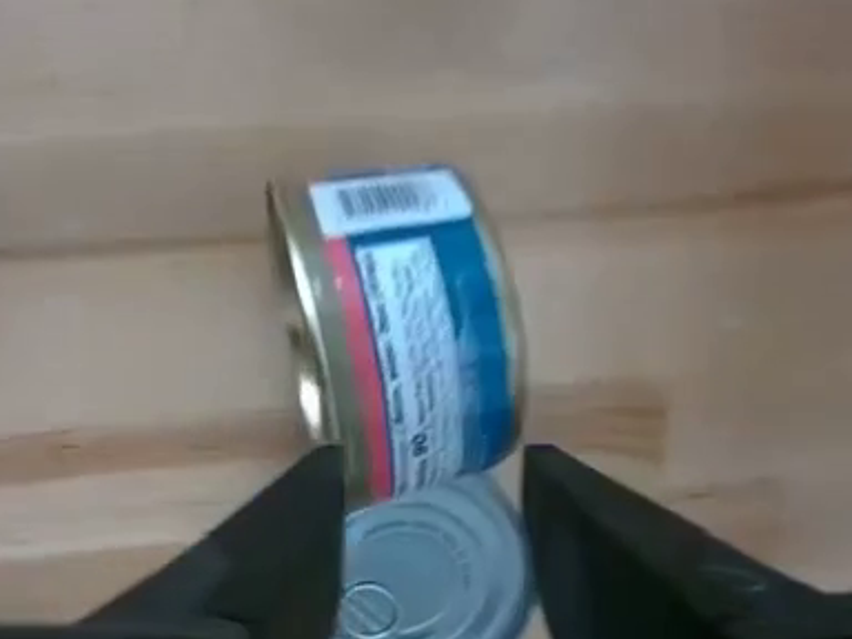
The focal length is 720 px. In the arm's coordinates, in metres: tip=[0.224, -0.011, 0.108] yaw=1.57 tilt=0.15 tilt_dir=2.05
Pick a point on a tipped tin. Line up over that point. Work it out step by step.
Tipped tin: at (398, 353)
Going straight down, the gripper lands at: (403, 406)
Gap right in the image: about -0.001 m
Gap up in the image: about 0.011 m
Image right, in the arm's axes = (cos(yaw), sin(yaw)) = (cos(1.57), sin(1.57)) = (0.001, 1.000)
Image up, in the arm's axes = (-sin(yaw), cos(yaw)) = (-1.000, 0.001)
Move = gap right * image right + gap up * image up = -0.001 * (0.001, 1.000) + 0.011 * (-1.000, 0.001) = (-0.011, -0.001) m
Goal = tip + move = (0.224, -0.011) + (-0.011, -0.001) = (0.213, -0.012) m
Length of the move = sqrt((-0.011)^2 + (-0.001)^2) = 0.011 m
Lined up before moving (within 0.02 m)? 0.011 < 0.02, so yes
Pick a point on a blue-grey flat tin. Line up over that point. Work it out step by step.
Blue-grey flat tin: at (409, 589)
Going straight down, the gripper lands at: (403, 406)
Gap right in the image: about 0.013 m
Gap up in the image: about -0.083 m
Image right, in the arm's axes = (cos(yaw), sin(yaw)) = (cos(1.57), sin(1.57)) = (0.001, 1.000)
Image up, in the arm's axes = (-sin(yaw), cos(yaw)) = (-1.000, 0.001)
Move = gap right * image right + gap up * image up = 0.013 * (0.001, 1.000) + (-0.083) * (-1.000, 0.001) = (0.083, 0.013) m
Goal = tip + move = (0.224, -0.011) + (0.083, 0.013) = (0.307, 0.002) m
Length of the move = sqrt(0.083^2 + 0.013^2) = 0.084 m
Lined up before moving (within 0.02 m)? 0.084 >= 0.02, so no
